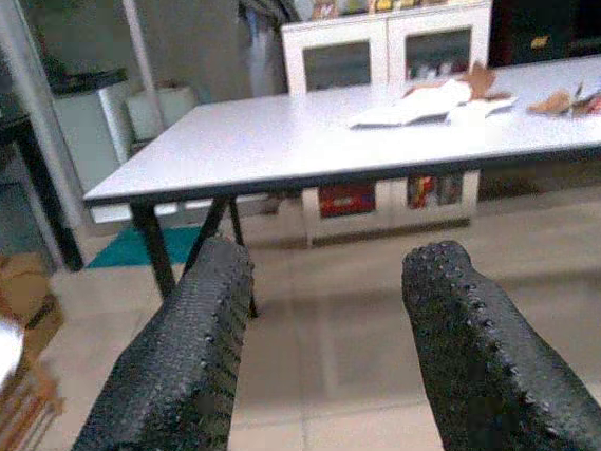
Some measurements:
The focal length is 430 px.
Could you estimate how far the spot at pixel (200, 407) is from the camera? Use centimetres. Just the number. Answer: 6.2
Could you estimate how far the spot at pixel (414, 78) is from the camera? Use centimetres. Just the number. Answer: 155.7
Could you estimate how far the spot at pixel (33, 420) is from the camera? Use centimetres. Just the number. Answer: 105.8
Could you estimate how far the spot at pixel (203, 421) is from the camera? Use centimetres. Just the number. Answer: 6.3
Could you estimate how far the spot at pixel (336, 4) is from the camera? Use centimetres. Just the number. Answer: 161.4
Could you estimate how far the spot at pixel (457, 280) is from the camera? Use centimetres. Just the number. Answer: 8.3
